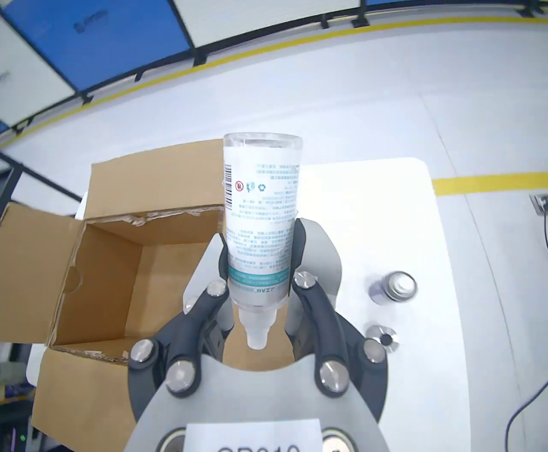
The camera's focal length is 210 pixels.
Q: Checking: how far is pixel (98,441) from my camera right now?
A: approx. 22.1 cm
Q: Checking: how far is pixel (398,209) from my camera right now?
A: approx. 41.3 cm
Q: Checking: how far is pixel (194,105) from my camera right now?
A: approx. 172.1 cm
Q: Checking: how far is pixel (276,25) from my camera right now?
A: approx. 171.5 cm
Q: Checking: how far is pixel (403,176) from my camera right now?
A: approx. 43.5 cm
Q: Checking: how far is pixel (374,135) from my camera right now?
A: approx. 120.6 cm
